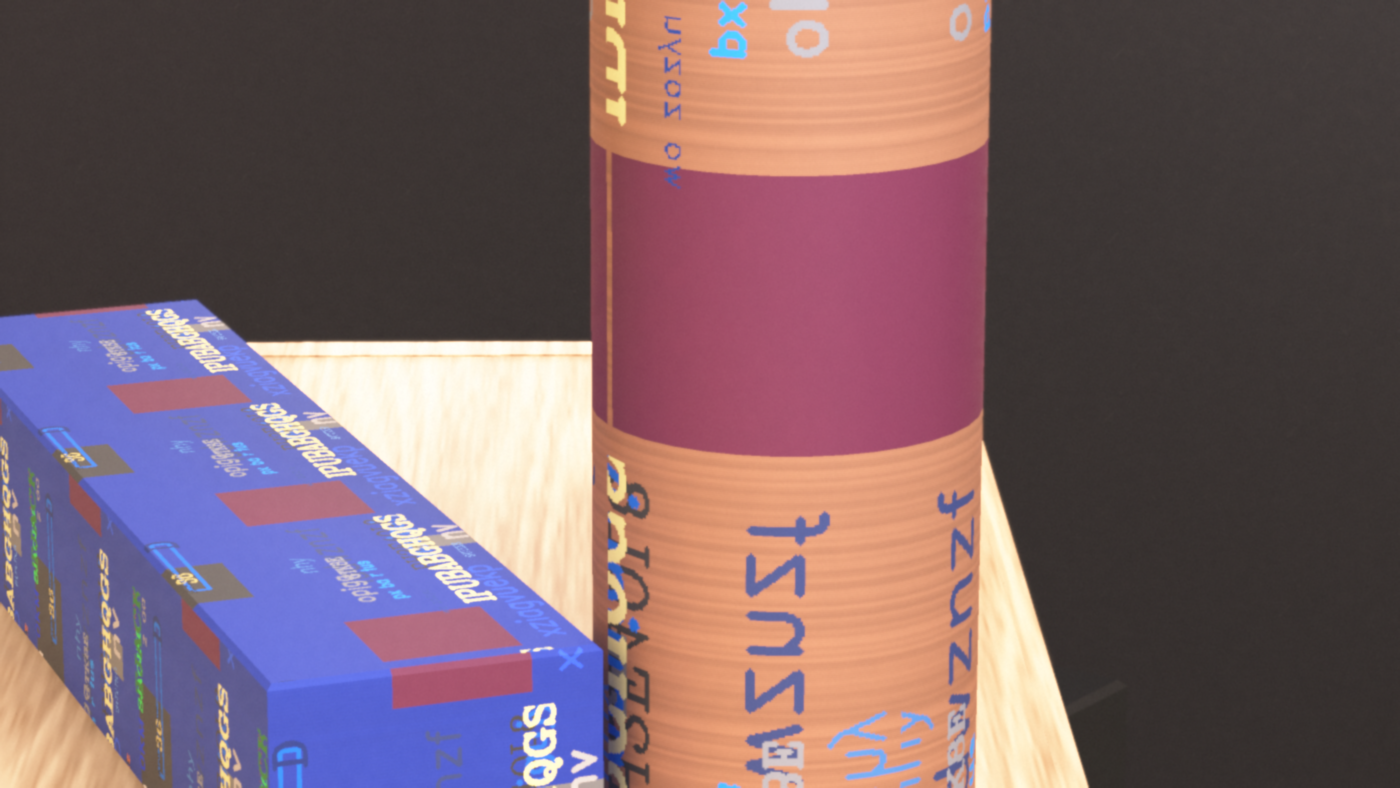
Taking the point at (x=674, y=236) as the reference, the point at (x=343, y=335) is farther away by 372.7 centimetres.
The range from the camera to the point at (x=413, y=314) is 427.6 centimetres.
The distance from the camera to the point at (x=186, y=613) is 61.1 centimetres.
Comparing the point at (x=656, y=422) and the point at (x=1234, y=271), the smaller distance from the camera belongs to the point at (x=656, y=422).
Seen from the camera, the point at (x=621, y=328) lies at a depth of 58.7 centimetres.
